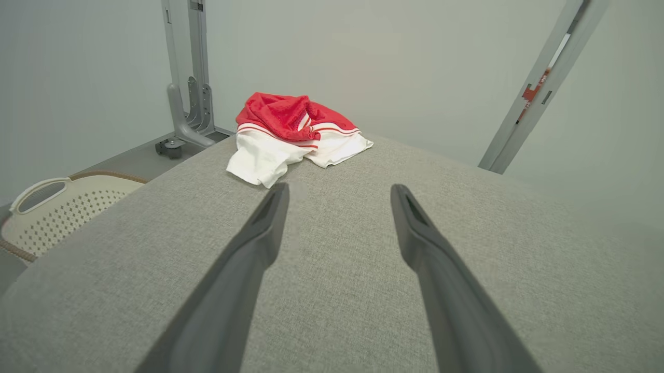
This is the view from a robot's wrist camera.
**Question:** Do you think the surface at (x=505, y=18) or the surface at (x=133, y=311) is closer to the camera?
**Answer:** the surface at (x=133, y=311)

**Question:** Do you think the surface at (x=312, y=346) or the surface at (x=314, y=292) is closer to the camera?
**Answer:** the surface at (x=312, y=346)

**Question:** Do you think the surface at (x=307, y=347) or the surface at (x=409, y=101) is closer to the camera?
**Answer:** the surface at (x=307, y=347)

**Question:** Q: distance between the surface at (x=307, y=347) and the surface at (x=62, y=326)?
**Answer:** 172 mm

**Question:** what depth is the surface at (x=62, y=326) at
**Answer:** 164 mm

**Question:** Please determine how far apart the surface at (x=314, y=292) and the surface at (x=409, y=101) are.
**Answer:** 654 mm

